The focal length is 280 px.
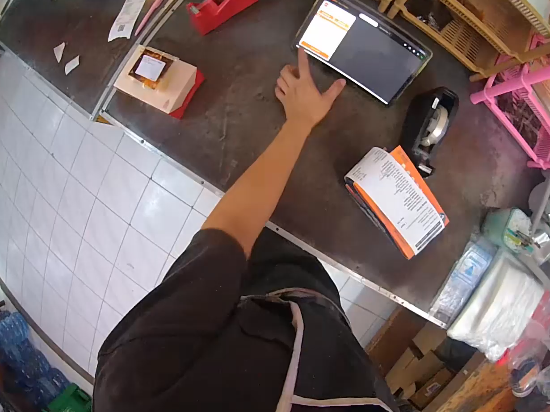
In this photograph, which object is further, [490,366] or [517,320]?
[490,366]

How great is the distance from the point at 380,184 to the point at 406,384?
135.3 centimetres

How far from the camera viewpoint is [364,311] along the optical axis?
1.40 meters

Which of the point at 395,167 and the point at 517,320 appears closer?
the point at 395,167

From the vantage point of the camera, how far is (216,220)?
33.4 cm

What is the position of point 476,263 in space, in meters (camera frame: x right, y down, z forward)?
(0.511, 0.150, 0.553)

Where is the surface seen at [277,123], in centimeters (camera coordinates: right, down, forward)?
(0.2, -17.1, 55.5)

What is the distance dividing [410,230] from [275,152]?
10.41 inches

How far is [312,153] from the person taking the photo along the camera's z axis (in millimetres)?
560

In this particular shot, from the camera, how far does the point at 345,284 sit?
1.43m

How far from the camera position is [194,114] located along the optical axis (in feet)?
1.84

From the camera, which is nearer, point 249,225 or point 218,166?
point 249,225

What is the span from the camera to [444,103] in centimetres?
44.5

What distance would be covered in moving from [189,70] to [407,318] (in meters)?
1.52

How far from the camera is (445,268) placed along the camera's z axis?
1.875 ft

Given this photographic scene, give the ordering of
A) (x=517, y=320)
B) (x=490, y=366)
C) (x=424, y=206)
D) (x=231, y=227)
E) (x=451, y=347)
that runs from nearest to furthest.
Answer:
(x=231, y=227) → (x=424, y=206) → (x=517, y=320) → (x=490, y=366) → (x=451, y=347)

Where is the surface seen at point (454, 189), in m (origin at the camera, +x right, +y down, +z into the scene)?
(0.428, -0.042, 0.557)

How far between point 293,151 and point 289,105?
0.11m

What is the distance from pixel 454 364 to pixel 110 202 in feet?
6.94

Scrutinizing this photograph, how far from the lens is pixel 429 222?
429 mm

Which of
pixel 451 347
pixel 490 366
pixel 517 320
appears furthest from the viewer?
pixel 451 347

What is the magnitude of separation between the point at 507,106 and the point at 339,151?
0.51 metres

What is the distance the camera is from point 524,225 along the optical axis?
45.0cm
